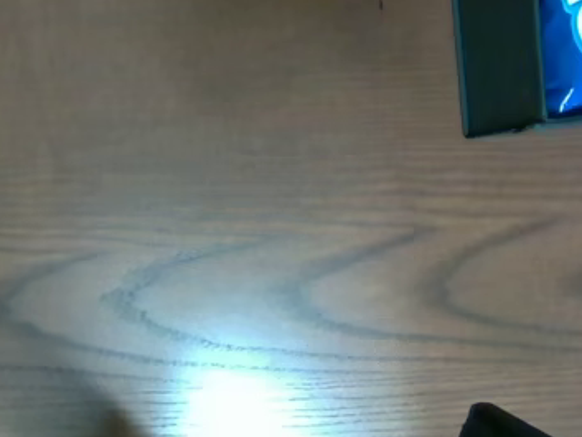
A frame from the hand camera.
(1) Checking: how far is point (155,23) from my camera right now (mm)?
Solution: 336 millimetres
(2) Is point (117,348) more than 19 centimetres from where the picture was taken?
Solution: Yes
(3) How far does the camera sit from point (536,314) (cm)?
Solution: 38.4 centimetres
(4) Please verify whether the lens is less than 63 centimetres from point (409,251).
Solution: Yes
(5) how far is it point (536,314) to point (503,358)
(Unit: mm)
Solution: 37 millimetres
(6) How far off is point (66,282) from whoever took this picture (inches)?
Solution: 13.3 inches
